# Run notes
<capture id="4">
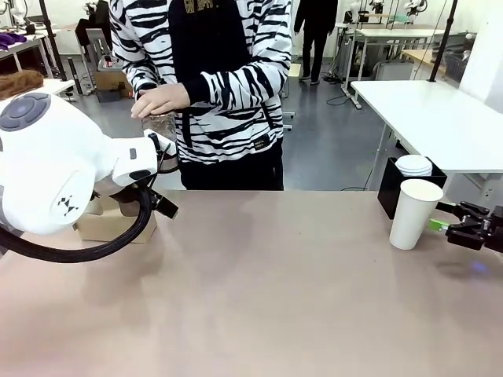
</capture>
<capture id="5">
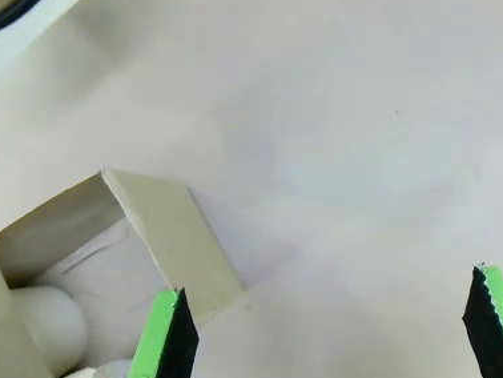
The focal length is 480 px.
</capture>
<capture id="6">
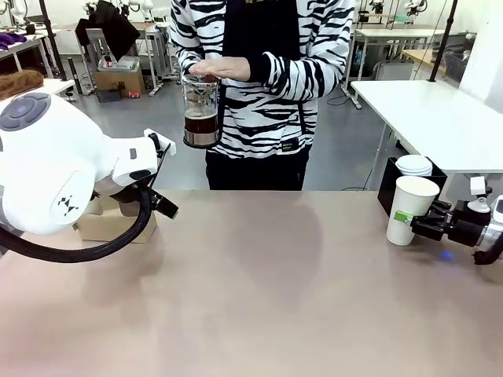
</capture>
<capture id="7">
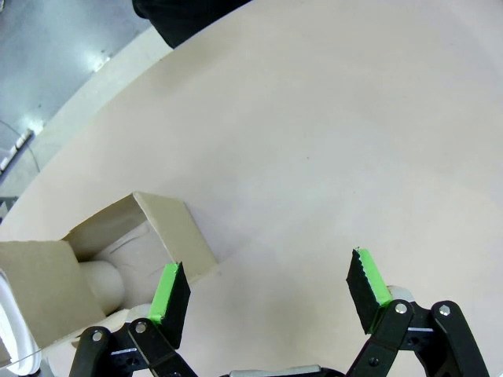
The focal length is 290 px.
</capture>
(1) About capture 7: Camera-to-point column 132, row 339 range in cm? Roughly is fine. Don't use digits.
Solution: nine centimetres
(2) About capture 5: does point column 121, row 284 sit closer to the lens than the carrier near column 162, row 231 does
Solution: no
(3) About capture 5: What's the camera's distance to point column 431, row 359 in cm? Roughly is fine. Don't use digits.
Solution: twenty-six centimetres
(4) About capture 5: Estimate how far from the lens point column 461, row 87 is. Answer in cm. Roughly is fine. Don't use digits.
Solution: twenty-seven centimetres
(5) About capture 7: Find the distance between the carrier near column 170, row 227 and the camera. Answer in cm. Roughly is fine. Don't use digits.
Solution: twenty-three centimetres
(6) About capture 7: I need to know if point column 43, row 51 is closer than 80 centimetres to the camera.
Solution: no
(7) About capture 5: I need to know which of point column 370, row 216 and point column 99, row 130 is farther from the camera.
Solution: point column 99, row 130
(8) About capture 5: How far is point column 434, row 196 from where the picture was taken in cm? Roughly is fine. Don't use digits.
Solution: twenty-seven centimetres
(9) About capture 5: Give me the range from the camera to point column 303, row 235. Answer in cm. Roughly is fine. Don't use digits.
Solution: twenty-nine centimetres
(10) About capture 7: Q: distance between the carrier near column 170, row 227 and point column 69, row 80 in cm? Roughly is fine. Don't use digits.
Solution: one hundred eighty-eight centimetres
